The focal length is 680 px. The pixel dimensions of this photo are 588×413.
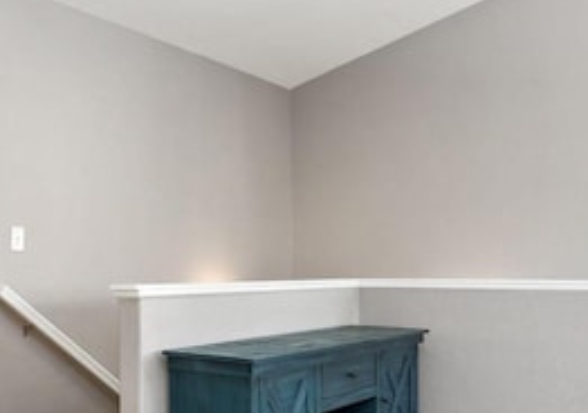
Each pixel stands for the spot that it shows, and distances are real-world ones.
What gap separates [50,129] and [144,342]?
1.50m

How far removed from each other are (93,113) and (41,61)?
414mm

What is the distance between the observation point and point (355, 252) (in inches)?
201

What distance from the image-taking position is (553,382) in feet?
11.5

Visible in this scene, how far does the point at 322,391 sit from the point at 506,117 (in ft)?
8.42

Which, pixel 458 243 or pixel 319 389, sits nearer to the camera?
pixel 319 389

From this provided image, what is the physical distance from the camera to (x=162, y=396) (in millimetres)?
2508

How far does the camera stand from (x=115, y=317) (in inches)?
146

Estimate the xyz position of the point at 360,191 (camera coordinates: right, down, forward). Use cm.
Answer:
(43, -8, 513)

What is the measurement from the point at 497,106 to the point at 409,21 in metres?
0.78

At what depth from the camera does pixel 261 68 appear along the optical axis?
5.03 m

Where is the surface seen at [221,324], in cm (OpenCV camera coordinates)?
(-31, 50, 283)

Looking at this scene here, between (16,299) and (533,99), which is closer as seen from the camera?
(16,299)

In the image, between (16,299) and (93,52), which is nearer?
(16,299)

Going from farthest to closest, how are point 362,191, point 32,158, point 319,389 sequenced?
point 362,191
point 32,158
point 319,389

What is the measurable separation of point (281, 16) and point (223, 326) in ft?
7.37

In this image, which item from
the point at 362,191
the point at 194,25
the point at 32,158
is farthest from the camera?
the point at 362,191

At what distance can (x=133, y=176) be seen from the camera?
3.96 metres

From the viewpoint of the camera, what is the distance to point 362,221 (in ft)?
16.7

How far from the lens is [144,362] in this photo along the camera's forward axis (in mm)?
2446

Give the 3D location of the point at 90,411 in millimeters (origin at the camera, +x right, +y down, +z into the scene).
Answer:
(-1102, 1122, 3495)

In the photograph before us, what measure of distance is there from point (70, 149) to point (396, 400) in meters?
2.09

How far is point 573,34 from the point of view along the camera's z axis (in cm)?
454
